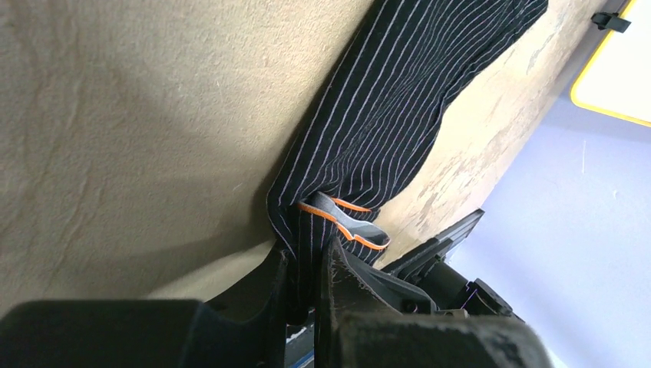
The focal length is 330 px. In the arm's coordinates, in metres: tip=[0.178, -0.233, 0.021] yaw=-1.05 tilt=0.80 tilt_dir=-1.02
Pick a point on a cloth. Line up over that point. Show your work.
Cloth: at (426, 42)
Where the gripper would land: (288, 221)
Offset right in the image ~ 0.079 m
Offset up in the image ~ 0.064 m
Image right, in the arm's axes = (cos(yaw), sin(yaw)) = (cos(-1.05), sin(-1.05)) = (0.498, -0.867)
Image up, in the arm's axes = (-sin(yaw), cos(yaw)) = (0.867, 0.498)
Move = offset right * image right + offset up * image up = 0.079 * (0.498, -0.867) + 0.064 * (0.867, 0.498) = (0.095, -0.037) m
New position = tip + move = (0.178, -0.233) + (0.095, -0.037) = (0.273, -0.270) m
Length of the move = sqrt(0.095**2 + (-0.037)**2) = 0.102 m
Lined up before the move (within 0.02 m)? 0.102 >= 0.02, so no
